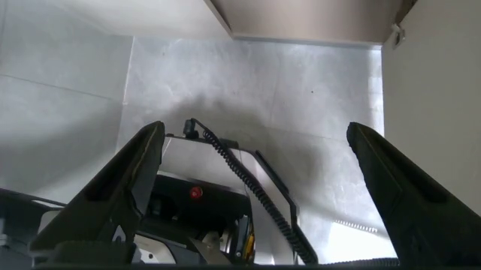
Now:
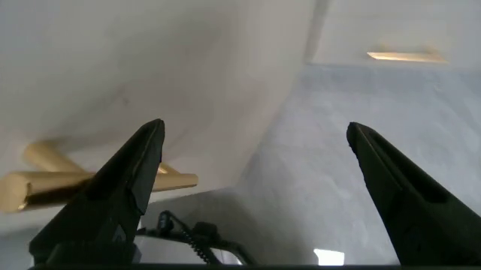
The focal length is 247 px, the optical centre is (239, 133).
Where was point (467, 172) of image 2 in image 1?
out of view
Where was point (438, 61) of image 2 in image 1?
out of view
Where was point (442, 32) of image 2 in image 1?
out of view
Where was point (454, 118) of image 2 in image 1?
out of view
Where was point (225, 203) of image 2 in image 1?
hidden
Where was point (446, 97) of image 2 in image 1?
out of view
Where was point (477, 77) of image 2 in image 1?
out of view
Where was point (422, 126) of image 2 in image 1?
out of view
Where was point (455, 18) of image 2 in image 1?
out of view
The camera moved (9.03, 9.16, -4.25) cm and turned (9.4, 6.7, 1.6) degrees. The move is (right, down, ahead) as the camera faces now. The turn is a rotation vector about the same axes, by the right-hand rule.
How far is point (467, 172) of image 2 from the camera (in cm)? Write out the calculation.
Same point in image 1: out of view, so can't triangulate
Estimated depth ≈ 68.1 cm
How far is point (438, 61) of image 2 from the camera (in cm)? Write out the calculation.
Same point in image 1: out of view, so can't triangulate
Estimated depth ≈ 60.7 cm
